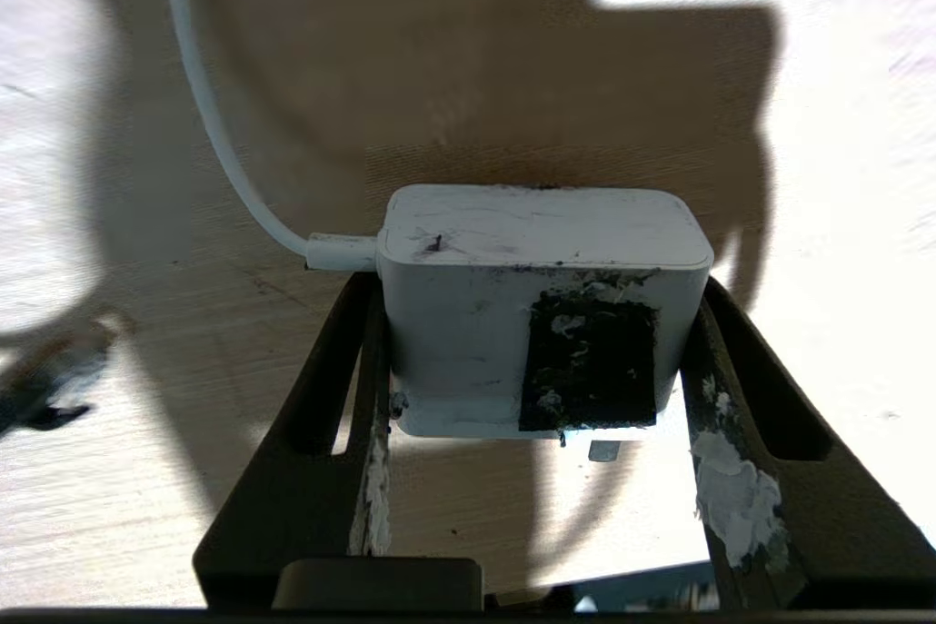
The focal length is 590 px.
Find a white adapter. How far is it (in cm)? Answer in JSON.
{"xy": [543, 280], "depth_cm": 9.8}
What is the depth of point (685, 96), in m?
0.125
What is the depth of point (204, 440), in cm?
17.1
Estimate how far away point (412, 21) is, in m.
0.114
